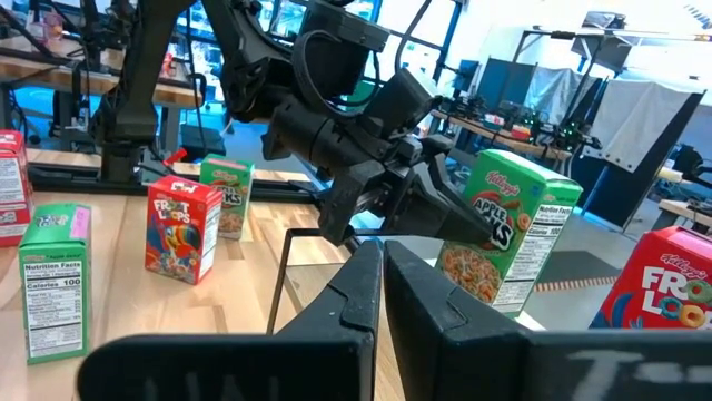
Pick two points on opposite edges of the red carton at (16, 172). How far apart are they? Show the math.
Physical span: about 13.7 cm
Edge pixels: (16, 131), (16, 245)
Span in the image = 245 - 131 = 114 px
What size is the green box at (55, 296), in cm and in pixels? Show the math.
Physical span: about 13.8 cm
Edge pixels: (55, 204), (55, 359)
Span in the image = 359 - 204 = 155 px
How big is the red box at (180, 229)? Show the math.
Physical span: about 12.6 cm
Edge pixels: (174, 278), (187, 180)
Span in the image = sqrt((187 - 174)^2 + (278 - 180)^2) = 99 px
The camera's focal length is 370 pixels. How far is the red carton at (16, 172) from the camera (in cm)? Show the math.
Distance from the camera = focal length * physical span / span in the image = 370 * 13.7 / 114 = 44.5 cm
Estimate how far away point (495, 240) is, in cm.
27.8
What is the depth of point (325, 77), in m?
0.296
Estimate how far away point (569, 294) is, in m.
2.468
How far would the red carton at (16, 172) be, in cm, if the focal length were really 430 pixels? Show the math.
Distance from the camera = focal length * physical span / span in the image = 430 * 13.7 / 114 = 51.7 cm
